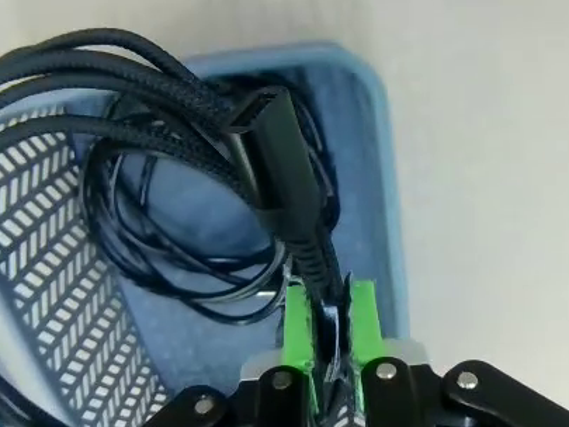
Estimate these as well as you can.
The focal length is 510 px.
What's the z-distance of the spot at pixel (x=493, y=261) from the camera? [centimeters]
35.5 centimeters
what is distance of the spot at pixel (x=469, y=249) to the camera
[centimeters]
35.2 centimeters
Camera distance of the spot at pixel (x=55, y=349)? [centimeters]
29.9 centimeters
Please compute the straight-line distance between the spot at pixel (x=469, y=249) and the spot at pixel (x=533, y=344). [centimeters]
11.9 centimeters
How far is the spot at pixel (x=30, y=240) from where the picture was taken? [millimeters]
288 millimeters
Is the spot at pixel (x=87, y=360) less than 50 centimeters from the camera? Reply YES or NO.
YES
